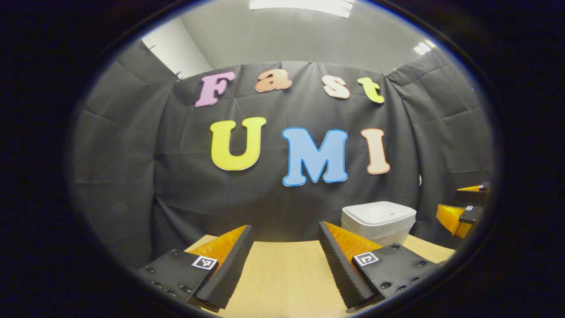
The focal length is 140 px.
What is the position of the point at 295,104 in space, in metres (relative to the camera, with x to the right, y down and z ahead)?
(0.078, -0.346, 0.691)

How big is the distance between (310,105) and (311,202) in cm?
56.3

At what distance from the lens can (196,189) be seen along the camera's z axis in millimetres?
657

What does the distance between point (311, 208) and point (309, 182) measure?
147mm

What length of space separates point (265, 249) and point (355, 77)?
1.278 metres

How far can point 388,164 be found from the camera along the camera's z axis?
0.602 metres

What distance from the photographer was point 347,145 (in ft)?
2.171

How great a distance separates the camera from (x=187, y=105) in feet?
2.342

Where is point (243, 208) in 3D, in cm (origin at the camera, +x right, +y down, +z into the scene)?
(-18.5, 25.9, 64.5)

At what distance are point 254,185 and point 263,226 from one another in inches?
9.62

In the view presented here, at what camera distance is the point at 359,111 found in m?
0.663

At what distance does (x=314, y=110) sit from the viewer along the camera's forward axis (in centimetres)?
68.3

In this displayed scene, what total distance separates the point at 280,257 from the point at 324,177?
0.473 meters

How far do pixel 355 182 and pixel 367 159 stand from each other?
5.86 inches

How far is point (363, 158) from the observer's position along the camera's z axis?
2.087 ft

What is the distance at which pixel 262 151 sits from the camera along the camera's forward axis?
0.675 metres

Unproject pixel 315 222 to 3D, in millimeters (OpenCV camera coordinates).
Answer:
(173, 344, 635)

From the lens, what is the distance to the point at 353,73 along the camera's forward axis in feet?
2.270
